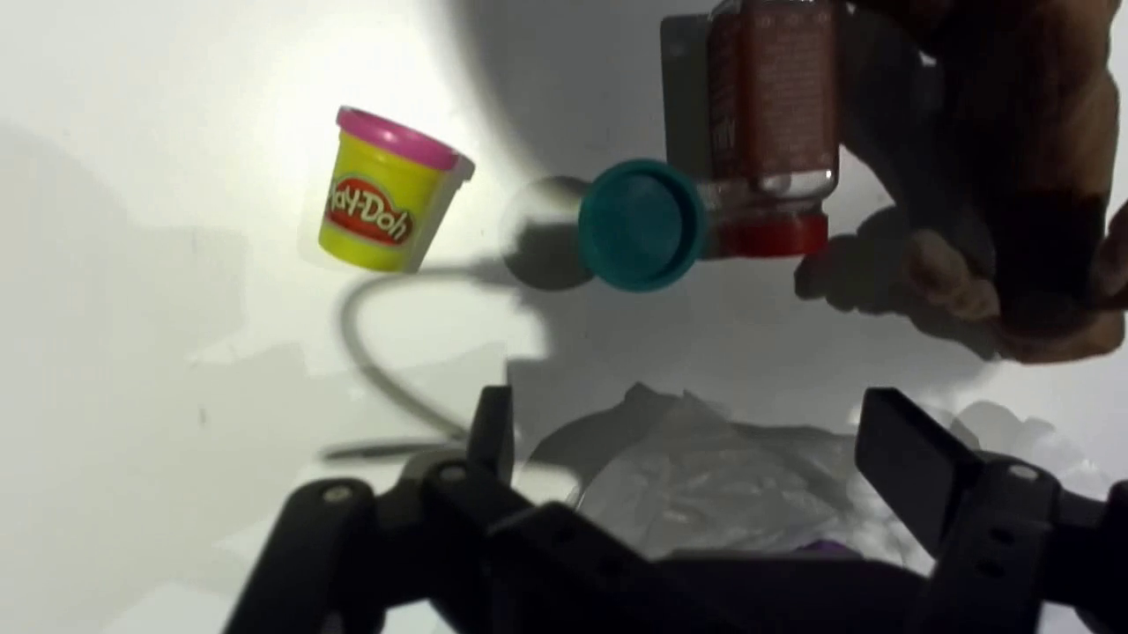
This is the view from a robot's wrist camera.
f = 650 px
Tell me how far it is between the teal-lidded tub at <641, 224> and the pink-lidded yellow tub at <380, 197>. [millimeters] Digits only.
103
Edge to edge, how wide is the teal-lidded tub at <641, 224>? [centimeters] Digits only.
4.9
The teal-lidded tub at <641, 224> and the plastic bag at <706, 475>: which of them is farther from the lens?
plastic bag
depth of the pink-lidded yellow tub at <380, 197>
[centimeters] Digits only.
25.2
